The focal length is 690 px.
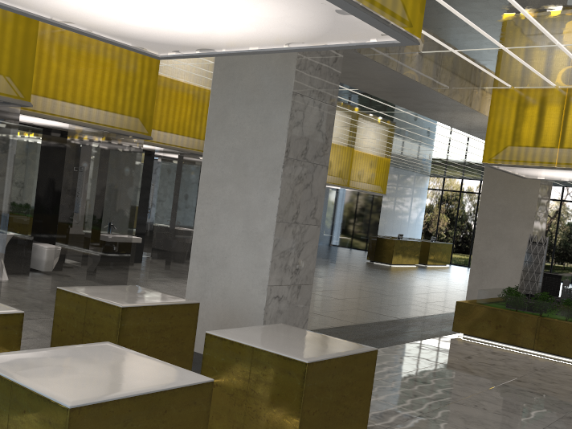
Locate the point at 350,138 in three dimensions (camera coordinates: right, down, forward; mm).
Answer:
(2719, -3320, 31364)

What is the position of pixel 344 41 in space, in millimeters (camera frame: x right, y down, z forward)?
(500, -1548, 6402)

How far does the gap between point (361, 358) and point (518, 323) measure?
1024 centimetres

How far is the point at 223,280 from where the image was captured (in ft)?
36.8

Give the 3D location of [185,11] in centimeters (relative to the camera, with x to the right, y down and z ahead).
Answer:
(-84, -171, 577)

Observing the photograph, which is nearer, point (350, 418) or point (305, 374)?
point (305, 374)

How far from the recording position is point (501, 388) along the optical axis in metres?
12.5

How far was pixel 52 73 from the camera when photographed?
1414 centimetres

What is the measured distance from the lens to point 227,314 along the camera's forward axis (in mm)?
11131

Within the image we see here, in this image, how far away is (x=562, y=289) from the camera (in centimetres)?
1884

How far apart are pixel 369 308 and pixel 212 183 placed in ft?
33.2

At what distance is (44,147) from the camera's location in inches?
697

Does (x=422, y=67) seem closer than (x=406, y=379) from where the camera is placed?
No

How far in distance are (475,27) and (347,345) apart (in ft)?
22.1

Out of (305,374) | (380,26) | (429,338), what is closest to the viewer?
(380,26)

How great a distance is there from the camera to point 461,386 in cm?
1214

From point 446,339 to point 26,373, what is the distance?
13461 mm

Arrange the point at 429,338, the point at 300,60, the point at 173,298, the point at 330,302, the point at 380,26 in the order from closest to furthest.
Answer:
the point at 380,26, the point at 173,298, the point at 300,60, the point at 429,338, the point at 330,302

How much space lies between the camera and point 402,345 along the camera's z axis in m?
15.3

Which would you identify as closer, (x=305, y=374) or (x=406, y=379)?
(x=305, y=374)

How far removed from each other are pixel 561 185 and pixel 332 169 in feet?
60.1

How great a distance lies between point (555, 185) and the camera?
4643cm

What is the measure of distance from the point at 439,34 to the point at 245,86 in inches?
148
